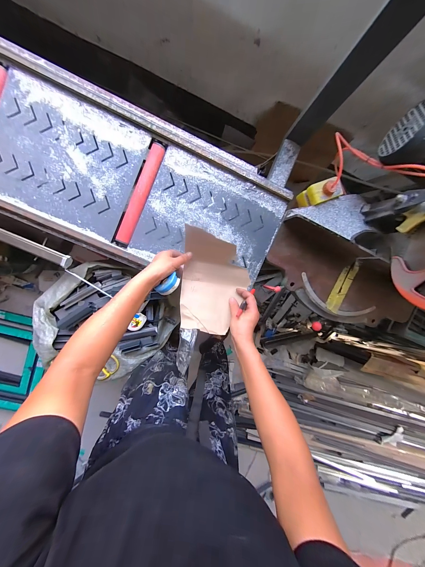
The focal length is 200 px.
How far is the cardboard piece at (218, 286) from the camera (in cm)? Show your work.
Edges: (217, 237), (210, 334)
Real span ≈ 24.5 cm
Span in pixels = √((217 - 210)² + (334 - 237)²) = 97 px
Distance from the camera = focal length · real span / span in pixels = 200 · 24.5 / 97 = 50.5 cm
